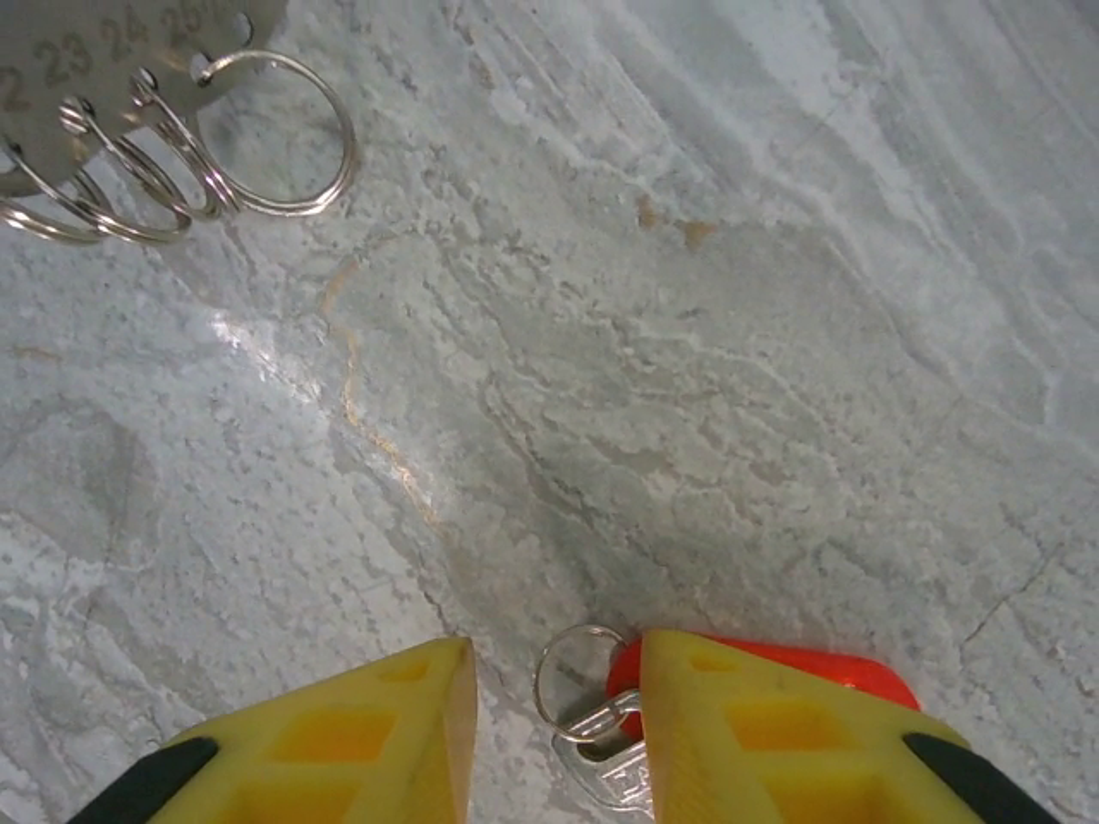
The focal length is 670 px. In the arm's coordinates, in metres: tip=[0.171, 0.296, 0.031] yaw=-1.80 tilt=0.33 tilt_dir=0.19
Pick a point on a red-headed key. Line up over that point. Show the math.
Red-headed key: at (605, 769)
Spot straight below the gripper: (573, 613)
Offset right in the picture ≈ 0.005 m
Offset up in the picture ≈ -0.029 m
Picture right, in the arm's axes = (cos(yaw), sin(yaw)) = (cos(-1.80), sin(-1.80)) = (-0.227, -0.974)
Picture up, in the arm's axes = (-sin(yaw), cos(yaw)) = (0.974, -0.227)
Move = offset right × picture right + offset up × picture up = 0.005 × (-0.227, -0.974) + (-0.029) × (0.974, -0.227) = (-0.029, 0.002) m
Goal = tip + move = (0.171, 0.296) + (-0.029, 0.002) = (0.142, 0.298) m
Length of the move = √((-0.029)² + 0.002²) = 0.029 m
Lined up already (within 0.02 m)? 0.029 ≥ 0.02, so no
